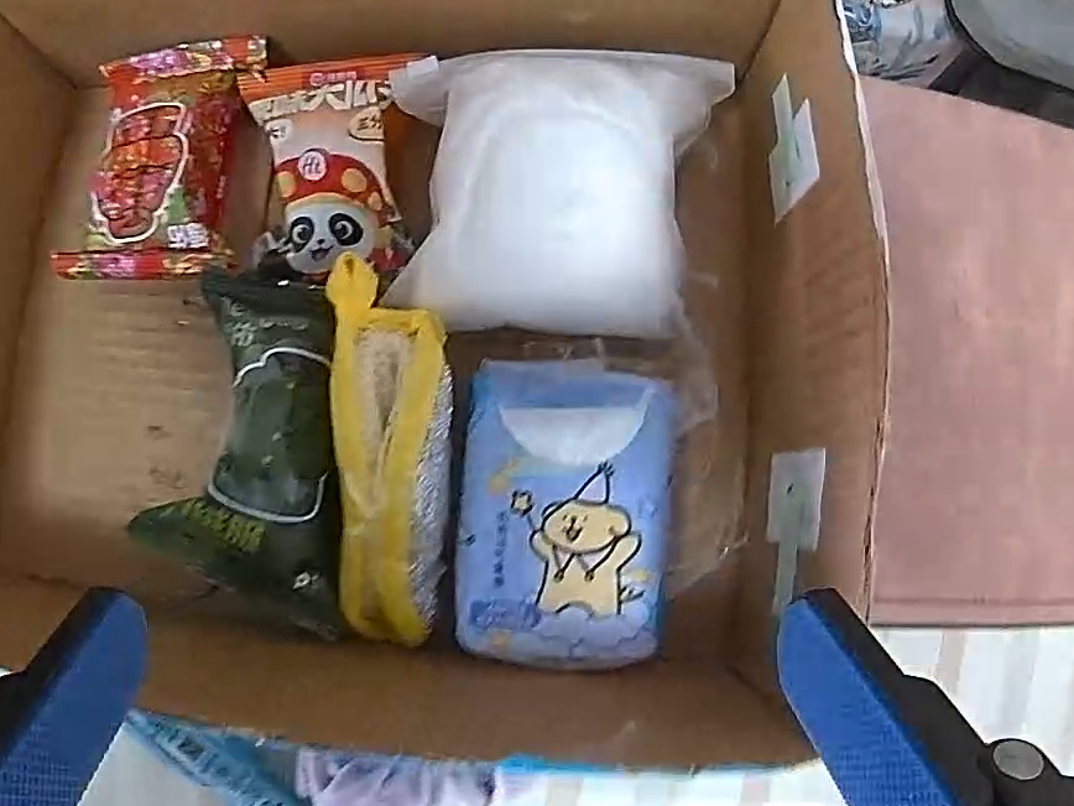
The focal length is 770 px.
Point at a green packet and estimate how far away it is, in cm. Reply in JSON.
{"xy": [262, 531], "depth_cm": 24.9}
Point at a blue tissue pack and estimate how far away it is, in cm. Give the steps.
Position in the image: (564, 493)
Opposite edges: (551, 666), (577, 361)
Size in pixels = √((577 - 551)² + (666 - 361)²) = 306 px
Actual size ≈ 10.2 cm
Distance from the camera = focal length × actual size / size in pixels = 770 × 10.2 / 306 = 25.7 cm
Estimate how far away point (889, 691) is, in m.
0.077
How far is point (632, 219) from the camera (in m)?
0.237
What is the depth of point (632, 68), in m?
0.255
